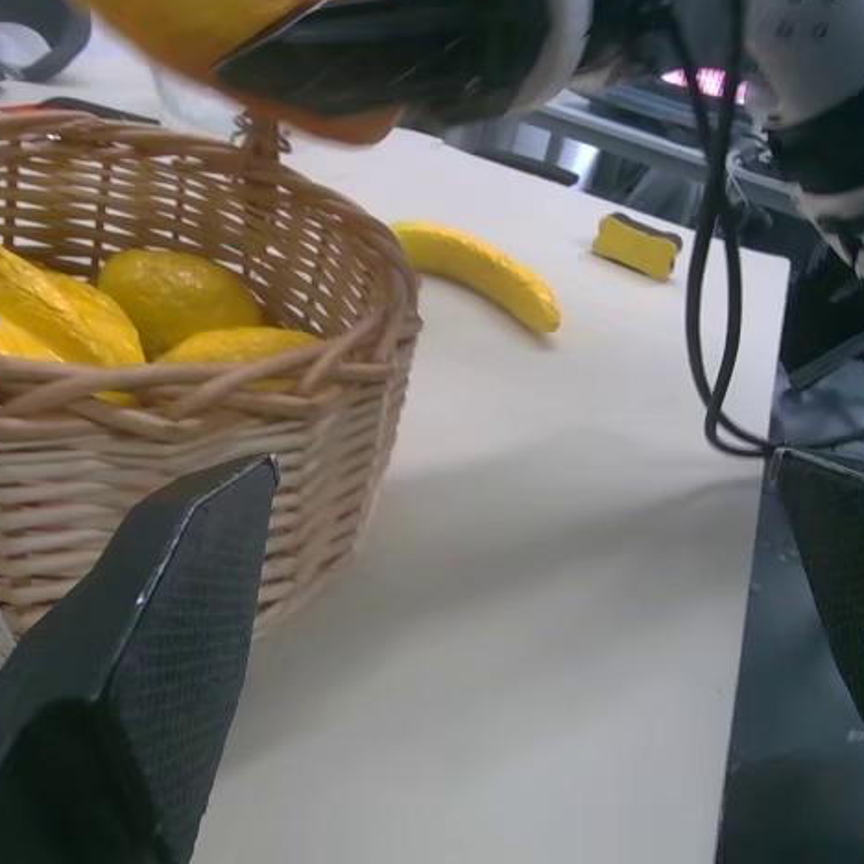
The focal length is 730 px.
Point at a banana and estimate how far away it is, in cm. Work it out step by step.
Position in the image: (438, 250)
Endpoints: (469, 287), (491, 247)
Apparent span = √((491 − 469)² + (287 − 247)²) = 46 px
Actual span ≈ 3.1 cm
Distance = focal length × actual span / apparent span = 730 × 3.1 / 46 = 49.2 cm
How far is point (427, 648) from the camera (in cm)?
24.7
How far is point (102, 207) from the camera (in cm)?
29.9
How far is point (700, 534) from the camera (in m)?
0.339
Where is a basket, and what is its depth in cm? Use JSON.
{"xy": [69, 189], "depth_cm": 29.0}
